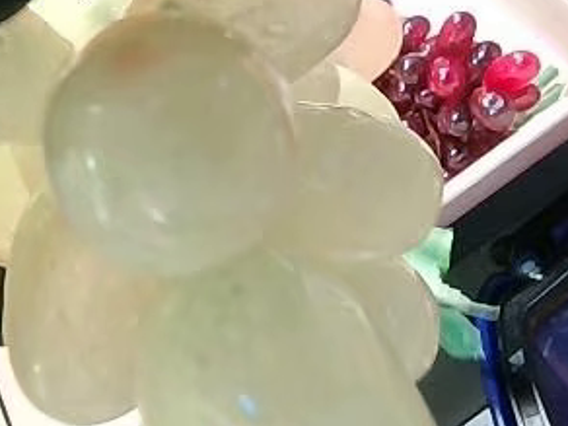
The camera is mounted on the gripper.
**How far does the camera sit from the spot at (185, 71) in cm? Leave out the unit.**
6.9

**If I'm looking through this camera, how far away is the spot at (203, 372) in cm? Leave out the unit.**
7.9

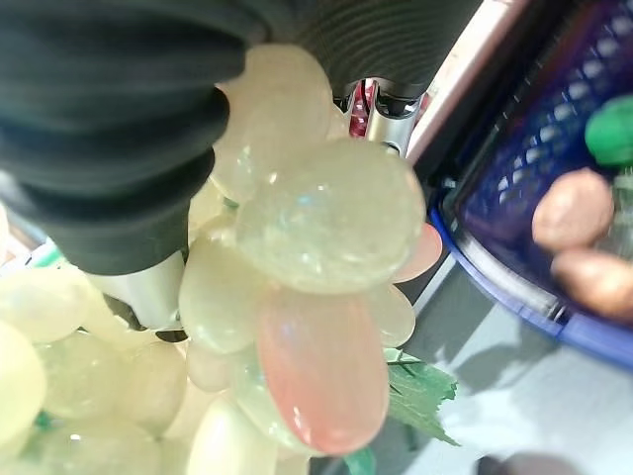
**How far does the camera sit from the spot at (276, 372) in cm? Leave out the unit.**
7.4

**If I'm looking through this camera, how far away is the spot at (501, 426) in cm? Leave out the unit.**
54.6

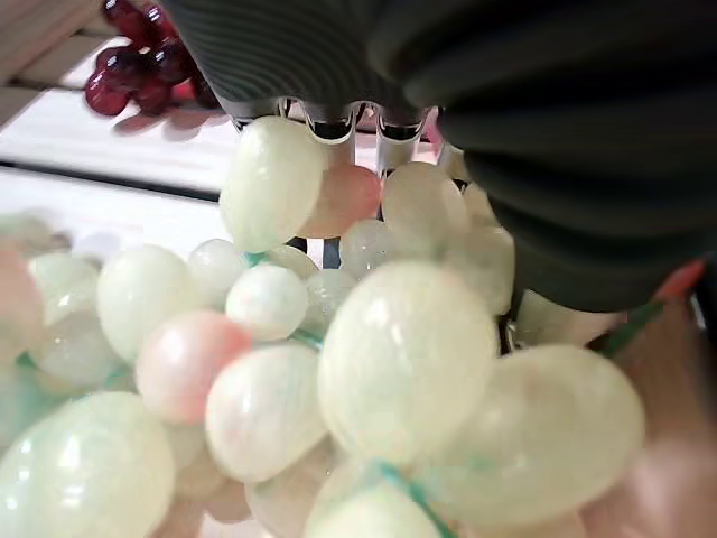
**How far does the camera sit from the spot at (416, 475) in cm? Leave out the unit.**
7.6

**If I'm looking through this camera, how far away is the spot at (501, 307) in cm? Leave out the unit.**
9.7

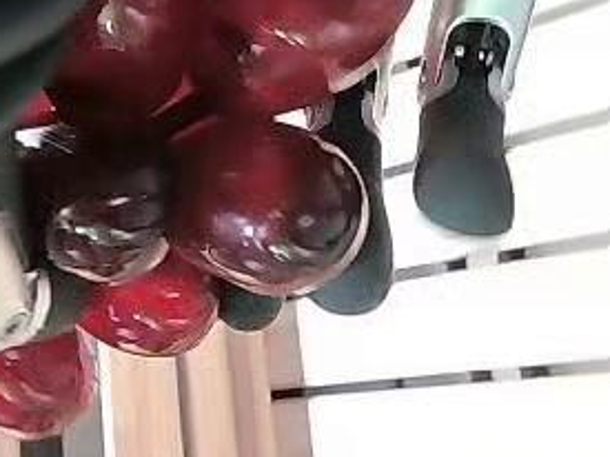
**How far does the camera sit from the spot at (526, 7) in cm? Leave out the unit.**
13.1

**If I'm looking through this camera, how far away is the spot at (251, 451) in cm? Leave out the unit.**
48.8

